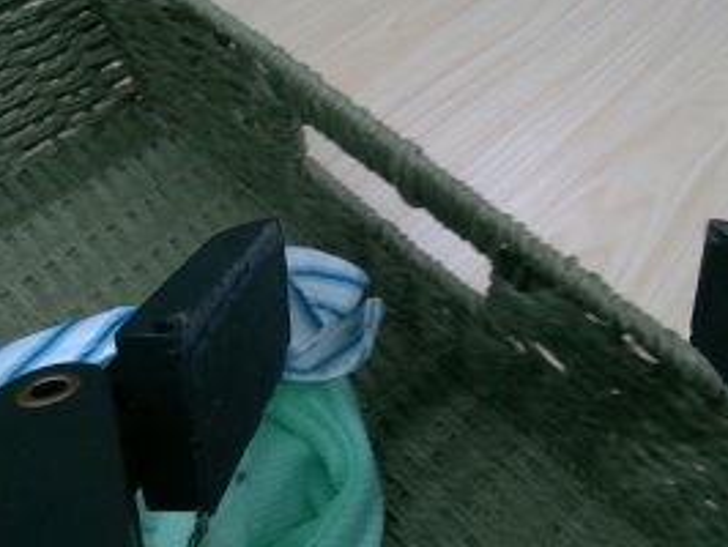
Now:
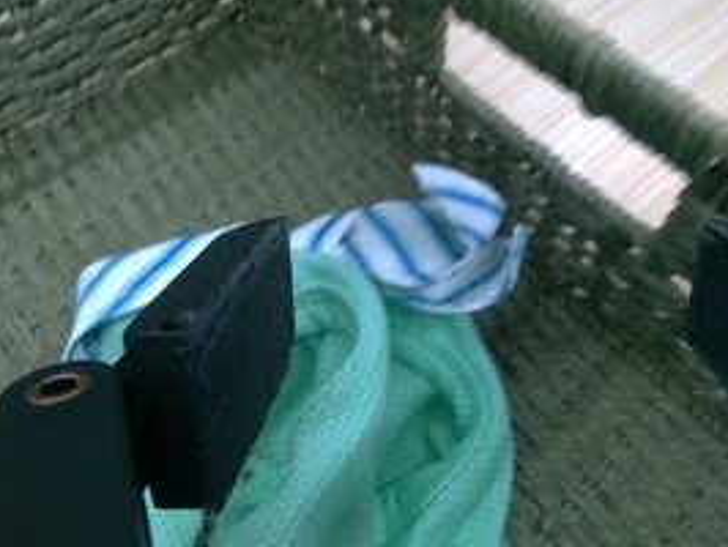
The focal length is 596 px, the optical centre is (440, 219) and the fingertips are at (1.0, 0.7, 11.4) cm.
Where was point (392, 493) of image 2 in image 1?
out of view
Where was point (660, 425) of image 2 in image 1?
[523, 468]
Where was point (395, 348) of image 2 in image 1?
[275, 414]
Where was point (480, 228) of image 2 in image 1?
[339, 302]
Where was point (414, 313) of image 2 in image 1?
[288, 381]
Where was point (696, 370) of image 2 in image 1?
[544, 418]
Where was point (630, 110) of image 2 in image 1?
[437, 205]
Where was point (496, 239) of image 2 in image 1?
[358, 310]
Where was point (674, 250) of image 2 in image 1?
[495, 317]
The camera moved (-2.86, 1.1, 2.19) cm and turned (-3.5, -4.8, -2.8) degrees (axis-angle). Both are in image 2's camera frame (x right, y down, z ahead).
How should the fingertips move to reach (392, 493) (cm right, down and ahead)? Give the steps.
In image 1: out of view, so can't triangulate
Depth ~ 17.2 cm
Right of the camera = (x - centre x) * depth / focal length = (392 - 440) * 17.2 / 596 = -1.4 cm
Down from the camera = (y - centre y) * depth / focal length = (493 - 219) * 17.2 / 596 = 7.9 cm
Offset = (right, down, depth) - fingertips = (-1.4, 7.9, 17.2) - (1.0, 0.7, 11.4) = (-2.4, 7.2, 5.8) cm
Would closing now pinch that exact spot? no
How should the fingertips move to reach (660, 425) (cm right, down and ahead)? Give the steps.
In image 1: (523, 468)
Lens distortion: small
With the camera's turn undone = (523, 468) rotated by (3.5, 4.8, 2.8) degrees = (561, 434)
Parallax in x = 561 - 660 = -99 px
Pixels from centre = 561 - 440 = 121 px
Depth = (focal length * move right - pixels from centre * move ahead) / parallax = (596 * (-2.86) - 121 * 2.19) / (-99) = (-1704.56 - 264.99) / (-99) = -1969.55 / (-99) = 19.9 cm
Right of the camera = (x - centre x) * depth / focal length = (660 - 440) * 19.9 / 596 = 7.3 cm
Down from the camera = (y - centre y) * depth / focal length = (425 - 219) * 19.9 / 596 = 6.9 cm
Offset = (right, down, depth) - fingertips = (7.3, 6.9, 19.9) - (1.0, 0.7, 11.4) = (6.3, 6.2, 8.5) cm
Would closing now pinch that exact spot? no
